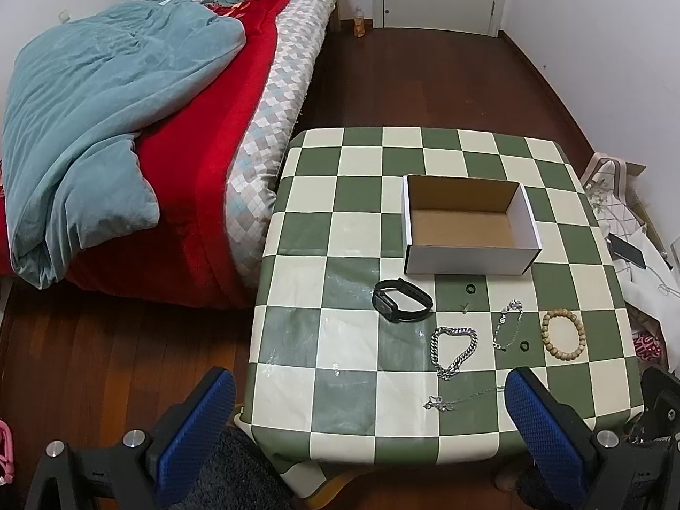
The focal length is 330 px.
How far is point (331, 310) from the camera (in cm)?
42.2
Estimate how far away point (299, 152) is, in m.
0.570
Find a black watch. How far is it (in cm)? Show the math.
Pixel: (381, 302)
Edges: (372, 300), (432, 300)
Apparent size = 432 − 372 = 60 px
True size ≈ 7.7 cm
Distance from the camera = focal length × true size / apparent size = 330 × 7.7 / 60 = 42.4 cm
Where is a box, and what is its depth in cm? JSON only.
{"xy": [459, 225], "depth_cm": 48.2}
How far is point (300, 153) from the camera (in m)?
0.568
